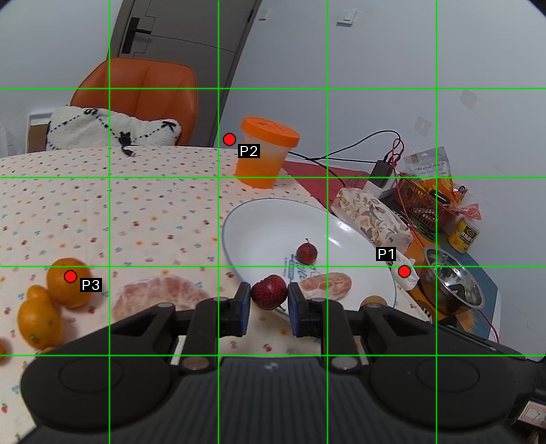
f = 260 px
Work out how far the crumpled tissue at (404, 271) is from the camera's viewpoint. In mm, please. 323
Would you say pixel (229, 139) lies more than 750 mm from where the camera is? Yes
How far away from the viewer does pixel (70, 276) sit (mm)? 144
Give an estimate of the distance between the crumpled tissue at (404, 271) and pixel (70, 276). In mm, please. 385
